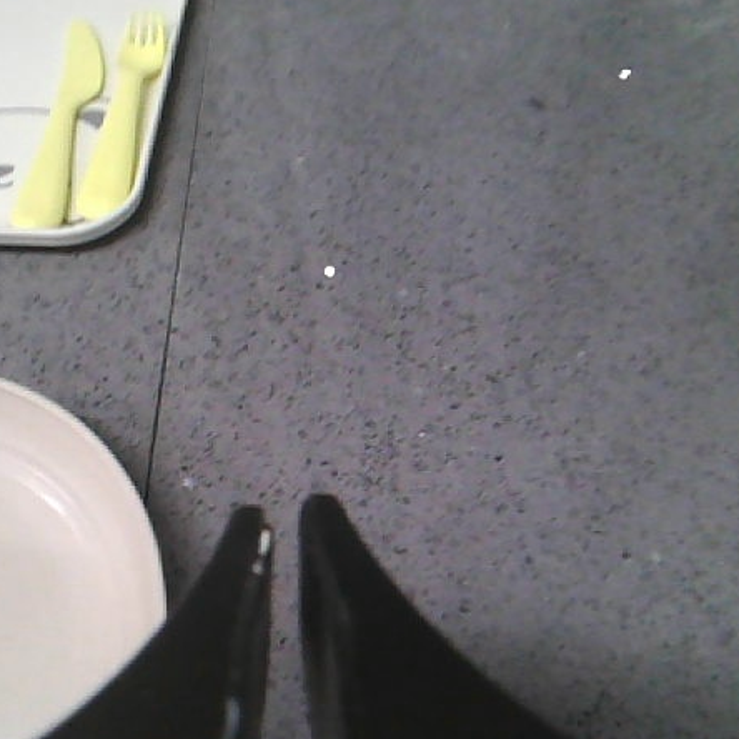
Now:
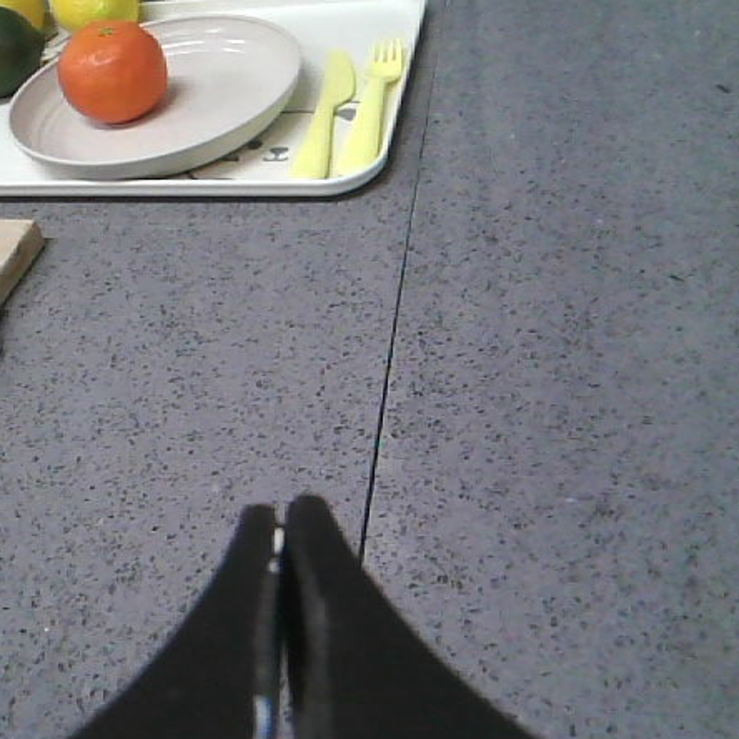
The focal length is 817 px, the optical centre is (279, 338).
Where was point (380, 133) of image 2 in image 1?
[135, 152]
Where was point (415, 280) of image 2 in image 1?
[179, 381]
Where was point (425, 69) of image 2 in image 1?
[194, 55]
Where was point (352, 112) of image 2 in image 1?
[100, 116]
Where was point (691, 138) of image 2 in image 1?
[504, 174]
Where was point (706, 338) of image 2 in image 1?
[529, 472]
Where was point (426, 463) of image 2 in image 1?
hidden
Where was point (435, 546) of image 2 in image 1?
out of view
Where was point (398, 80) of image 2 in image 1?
[159, 74]
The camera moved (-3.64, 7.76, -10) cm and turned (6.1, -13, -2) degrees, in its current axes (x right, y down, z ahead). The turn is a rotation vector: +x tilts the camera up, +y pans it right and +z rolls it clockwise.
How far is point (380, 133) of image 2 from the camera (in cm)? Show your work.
Match in image 1: (135, 152)
Lens distortion: small
Without the rotation = (135, 152) rotated by (-6.1, 13, 2) degrees = (328, 242)
Parallax in y = 242 - 133 = 109 px
Pixels from centre = 242 - 338 = -96 px
Depth = (focal length · move down - pixels from centre · move ahead) / parallax = (817 · 7.76 - (-96) · (-10)) / 109 = (6339.92 - 960) / 109 = 5379.92 / 109 = 49.4 cm
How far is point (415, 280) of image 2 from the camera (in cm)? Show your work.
Match in image 1: (179, 381)
Lens distortion: small
Without the rotation = (179, 381) rotated by (-6.1, 13, 2) degrees = (362, 469)
Parallax in y = 469 - 280 = 189 px
Pixels from centre = 469 - 338 = 131 px
Depth = (focal length · move down - pixels from centre · move ahead) / parallax = (817 · 7.76 - 131 · (-10)) / 189 = (6339.92 - (-1310)) / 189 = 7649.92 / 189 = 40.5 cm
